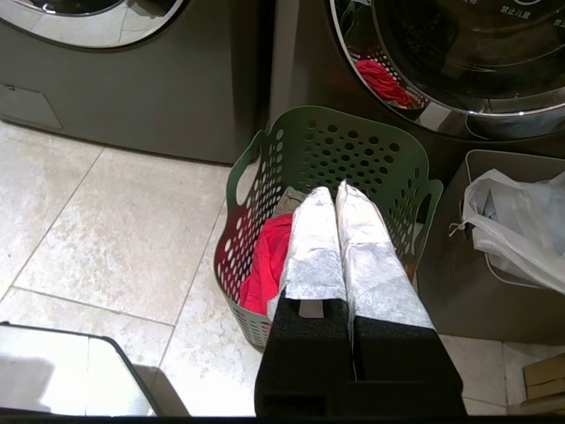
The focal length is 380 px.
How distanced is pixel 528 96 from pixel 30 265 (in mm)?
987

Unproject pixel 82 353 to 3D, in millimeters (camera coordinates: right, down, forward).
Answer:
(-243, 172, 471)

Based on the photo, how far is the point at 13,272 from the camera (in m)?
0.79

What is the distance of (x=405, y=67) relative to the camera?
23.31 inches

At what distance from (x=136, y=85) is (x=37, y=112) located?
11.83 inches

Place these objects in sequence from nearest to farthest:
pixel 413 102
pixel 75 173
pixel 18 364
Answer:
pixel 18 364 → pixel 413 102 → pixel 75 173

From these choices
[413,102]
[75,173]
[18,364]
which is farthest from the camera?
[75,173]

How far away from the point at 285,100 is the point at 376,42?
22.1cm

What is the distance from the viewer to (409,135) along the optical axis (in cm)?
65.1

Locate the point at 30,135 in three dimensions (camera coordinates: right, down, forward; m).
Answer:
(-0.632, -0.193, 0.982)

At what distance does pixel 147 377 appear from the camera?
69.8 cm

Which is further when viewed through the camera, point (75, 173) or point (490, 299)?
point (75, 173)

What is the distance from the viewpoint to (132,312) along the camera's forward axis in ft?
2.49

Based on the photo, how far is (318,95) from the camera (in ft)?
2.29

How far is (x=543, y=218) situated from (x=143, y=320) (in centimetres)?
72.6

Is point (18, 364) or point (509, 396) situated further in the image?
point (509, 396)

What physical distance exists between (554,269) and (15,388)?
0.69 meters

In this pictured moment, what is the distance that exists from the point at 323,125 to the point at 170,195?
1.385 feet

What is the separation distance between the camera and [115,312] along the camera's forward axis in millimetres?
757

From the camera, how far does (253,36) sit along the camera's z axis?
682 millimetres

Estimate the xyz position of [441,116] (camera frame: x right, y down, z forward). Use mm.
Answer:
(276, -166, 640)

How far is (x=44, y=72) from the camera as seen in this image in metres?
0.80
